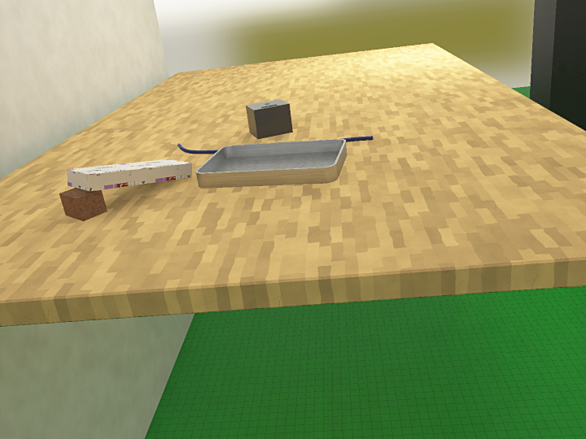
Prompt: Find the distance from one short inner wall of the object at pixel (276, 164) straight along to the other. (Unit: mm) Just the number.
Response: 199

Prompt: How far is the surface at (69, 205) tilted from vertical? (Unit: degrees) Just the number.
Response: 0

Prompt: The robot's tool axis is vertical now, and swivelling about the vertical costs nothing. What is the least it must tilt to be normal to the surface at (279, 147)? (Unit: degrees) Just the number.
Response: 89

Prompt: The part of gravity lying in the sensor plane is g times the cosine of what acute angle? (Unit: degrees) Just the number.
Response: 23

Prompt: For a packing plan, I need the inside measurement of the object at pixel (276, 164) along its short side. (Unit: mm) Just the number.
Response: 135

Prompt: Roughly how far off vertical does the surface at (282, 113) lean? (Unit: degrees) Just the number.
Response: 0

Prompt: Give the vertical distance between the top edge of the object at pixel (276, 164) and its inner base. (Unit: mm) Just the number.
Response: 19

